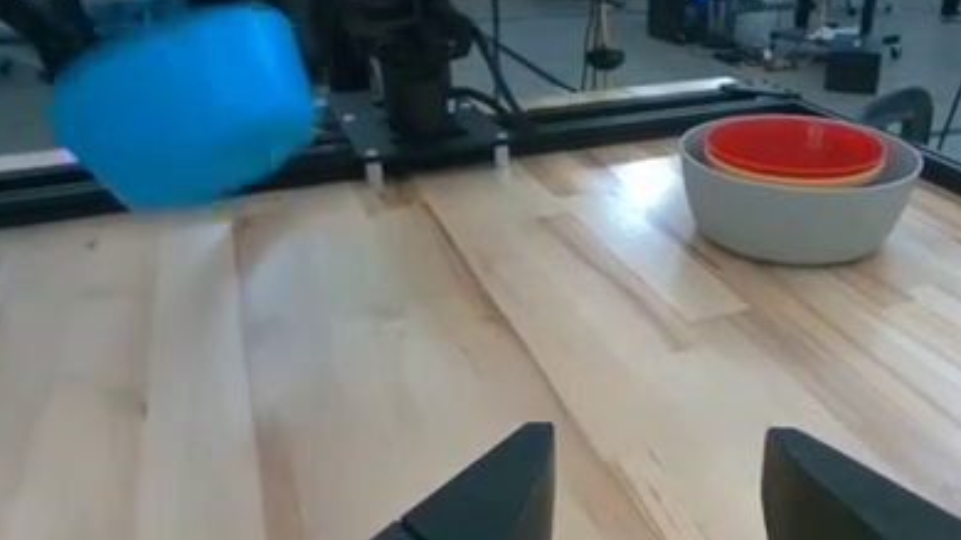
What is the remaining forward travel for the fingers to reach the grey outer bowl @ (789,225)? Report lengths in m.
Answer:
0.389 m
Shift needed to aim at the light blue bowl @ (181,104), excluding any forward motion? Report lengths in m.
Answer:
0.188 m to the left / 0.022 m up
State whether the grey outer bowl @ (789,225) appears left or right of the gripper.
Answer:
right
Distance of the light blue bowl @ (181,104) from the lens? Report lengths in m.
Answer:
0.338 m
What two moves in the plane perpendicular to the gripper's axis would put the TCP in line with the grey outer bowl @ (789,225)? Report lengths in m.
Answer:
0.107 m to the right / 0.064 m down
